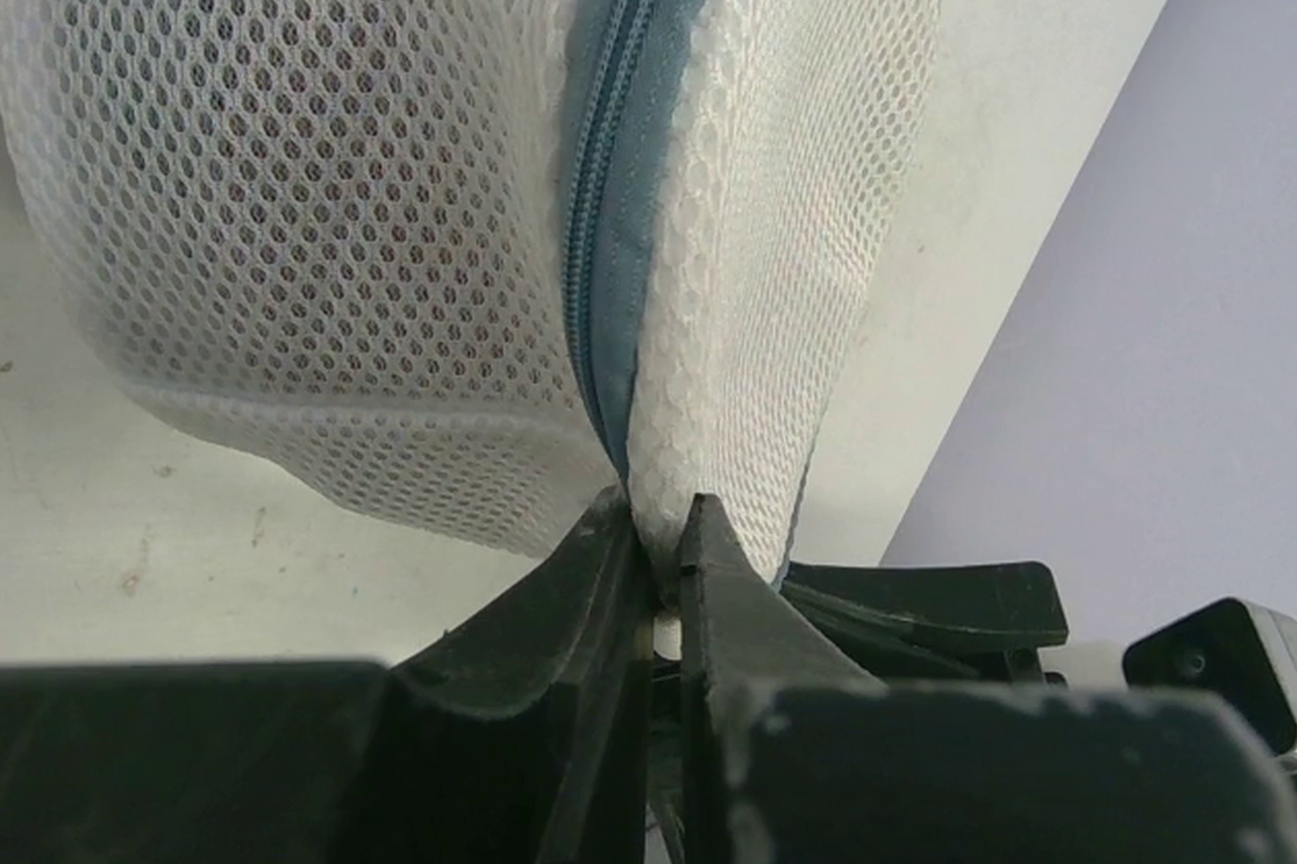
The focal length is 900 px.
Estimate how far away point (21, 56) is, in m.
0.133
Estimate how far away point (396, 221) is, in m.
0.139
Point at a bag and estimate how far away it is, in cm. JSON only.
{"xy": [460, 153], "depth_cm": 13.3}
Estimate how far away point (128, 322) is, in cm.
15.0
